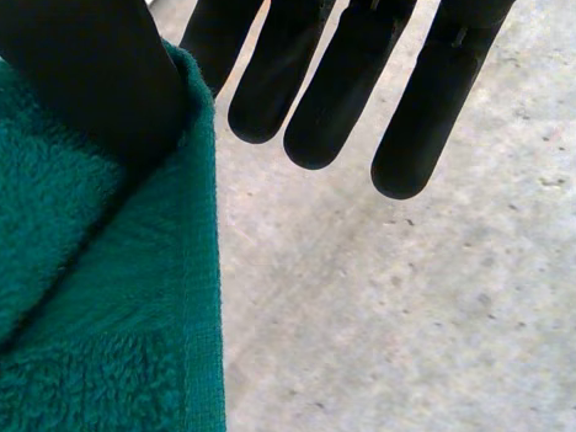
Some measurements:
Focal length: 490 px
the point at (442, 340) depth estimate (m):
0.614
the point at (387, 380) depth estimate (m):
0.624
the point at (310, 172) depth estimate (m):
0.722
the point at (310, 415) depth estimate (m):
0.642
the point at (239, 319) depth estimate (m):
0.700
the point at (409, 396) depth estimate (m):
0.612
